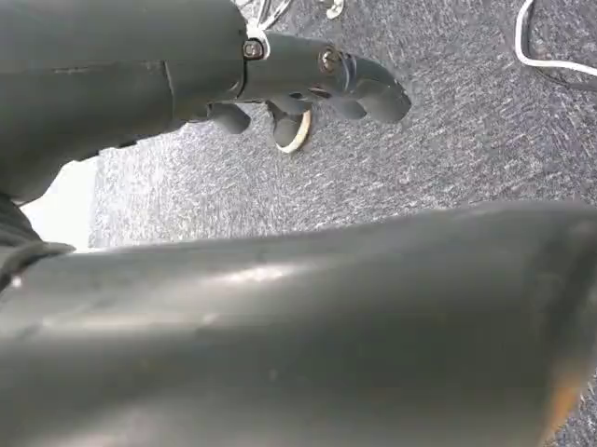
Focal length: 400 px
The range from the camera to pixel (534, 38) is 478 millimeters.
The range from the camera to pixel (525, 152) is 444 millimeters.
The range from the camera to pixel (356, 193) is 560 millimeters.
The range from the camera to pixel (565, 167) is 416 millimeters.
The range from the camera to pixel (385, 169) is 544 millimeters.
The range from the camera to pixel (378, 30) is 634 millimeters.
